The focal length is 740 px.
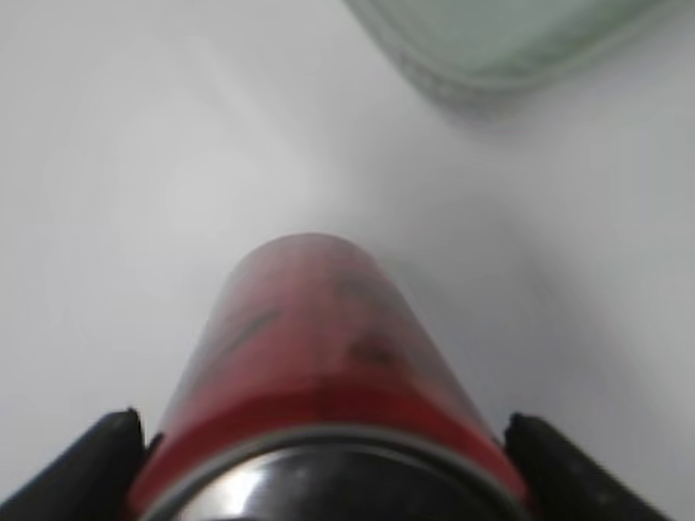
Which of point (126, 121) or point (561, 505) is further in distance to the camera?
point (126, 121)

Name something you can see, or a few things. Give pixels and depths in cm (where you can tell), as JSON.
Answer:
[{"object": "pale green basket", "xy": [502, 23], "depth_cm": 28.4}, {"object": "cola", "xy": [313, 343]}]

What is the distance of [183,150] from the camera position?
289mm

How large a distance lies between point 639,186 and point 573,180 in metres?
0.024

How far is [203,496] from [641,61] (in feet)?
0.843

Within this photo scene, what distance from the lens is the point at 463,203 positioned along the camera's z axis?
0.291 m

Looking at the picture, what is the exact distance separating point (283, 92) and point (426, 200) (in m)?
0.070

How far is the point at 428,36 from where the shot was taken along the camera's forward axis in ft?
0.935

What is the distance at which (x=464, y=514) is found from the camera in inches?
3.34

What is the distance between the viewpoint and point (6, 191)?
0.954ft

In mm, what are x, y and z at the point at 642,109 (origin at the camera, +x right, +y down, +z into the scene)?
(109, -56, 285)

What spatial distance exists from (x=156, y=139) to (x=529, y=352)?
0.168m

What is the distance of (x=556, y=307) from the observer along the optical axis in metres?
0.291

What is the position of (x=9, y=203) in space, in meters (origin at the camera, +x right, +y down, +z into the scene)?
(-0.135, -0.023, 0.291)

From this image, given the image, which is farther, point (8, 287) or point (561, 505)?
point (8, 287)

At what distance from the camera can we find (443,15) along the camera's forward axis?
0.284 m

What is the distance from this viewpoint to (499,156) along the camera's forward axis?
289 mm
